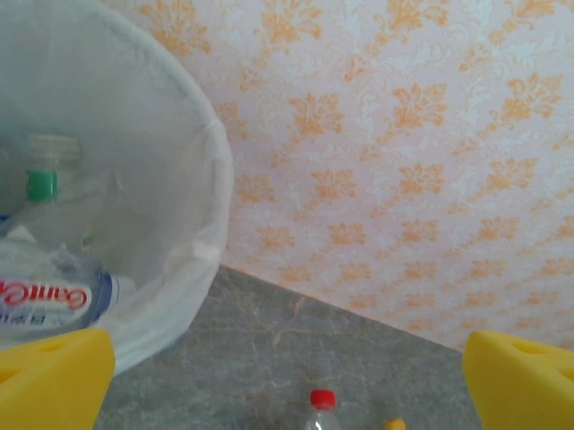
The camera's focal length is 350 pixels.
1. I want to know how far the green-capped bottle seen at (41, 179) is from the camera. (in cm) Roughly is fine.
29cm
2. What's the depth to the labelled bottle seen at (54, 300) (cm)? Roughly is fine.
19cm
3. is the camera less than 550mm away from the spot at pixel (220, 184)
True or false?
true
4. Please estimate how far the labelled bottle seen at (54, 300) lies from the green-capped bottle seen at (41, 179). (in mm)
143mm
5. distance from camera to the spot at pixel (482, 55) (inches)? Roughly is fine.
11in
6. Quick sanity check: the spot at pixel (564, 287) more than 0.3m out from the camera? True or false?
true
